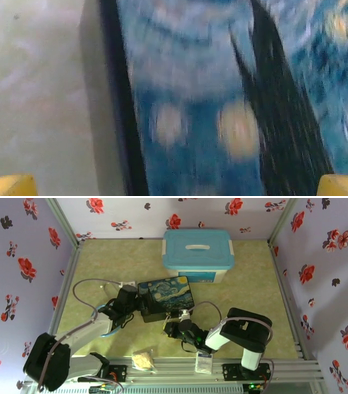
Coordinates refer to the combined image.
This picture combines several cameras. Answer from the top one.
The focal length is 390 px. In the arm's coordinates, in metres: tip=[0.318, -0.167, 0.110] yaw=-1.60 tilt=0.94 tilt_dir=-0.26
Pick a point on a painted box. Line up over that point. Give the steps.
Painted box: at (332, 58)
Spot straight below the gripper: (165, 172)
Gap right in the image ≈ 0.057 m
Gap up in the image ≈ 0.039 m
Image right, in the arm's axes = (cos(yaw), sin(yaw)) = (cos(-1.60), sin(-1.60)) = (-0.029, -1.000)
Image up, in the arm's axes = (-sin(yaw), cos(yaw)) = (1.000, -0.029)
Move = gap right * image right + gap up * image up = 0.057 * (-0.029, -1.000) + 0.039 * (1.000, -0.029) = (0.037, -0.058) m
Target = tip + move = (0.318, -0.167) + (0.037, -0.058) = (0.355, -0.225) m
Length of the move = sqrt(0.037^2 + (-0.058)^2) = 0.069 m
Lined up already (within 0.02 m)? 0.069 >= 0.02, so no
